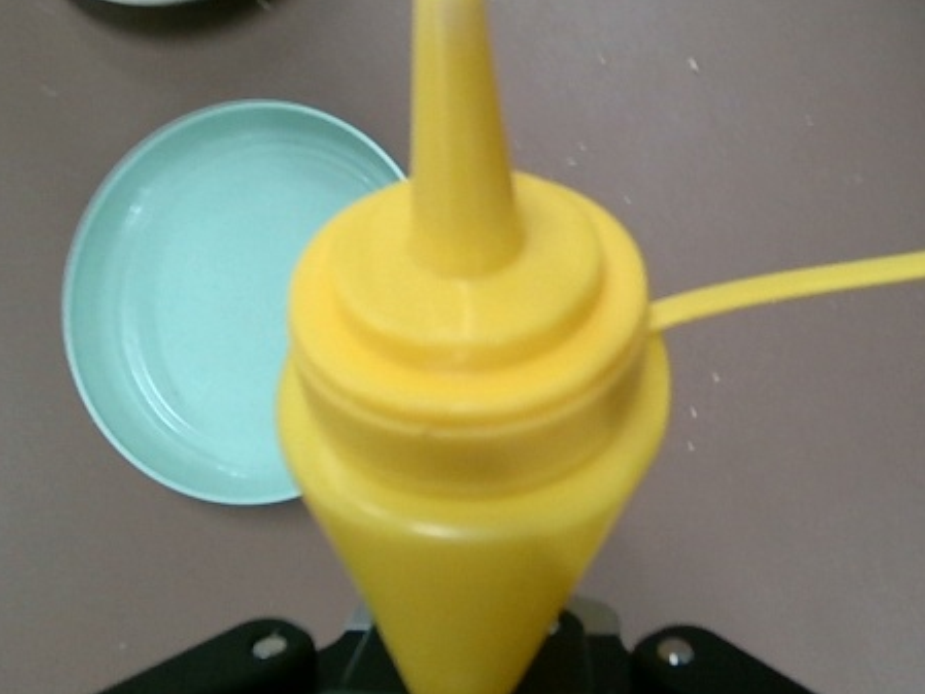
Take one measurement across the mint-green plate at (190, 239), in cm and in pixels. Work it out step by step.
True span ≈ 19.5 cm
Opposite edges: (149, 475), (272, 101)
Span in the image = √((272 − 149)² + (475 − 101)²) = 394 px
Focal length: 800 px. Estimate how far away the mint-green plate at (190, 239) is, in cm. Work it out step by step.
Depth = focal length × true span ÷ span in the image = 800 × 19.5 ÷ 394 = 39.6 cm
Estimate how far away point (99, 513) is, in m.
0.418
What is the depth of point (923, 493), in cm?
36.4
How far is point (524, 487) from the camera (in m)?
0.083
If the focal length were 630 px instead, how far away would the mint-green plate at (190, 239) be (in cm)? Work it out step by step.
Depth = focal length × true span ÷ span in the image = 630 × 19.5 ÷ 394 = 31.2 cm
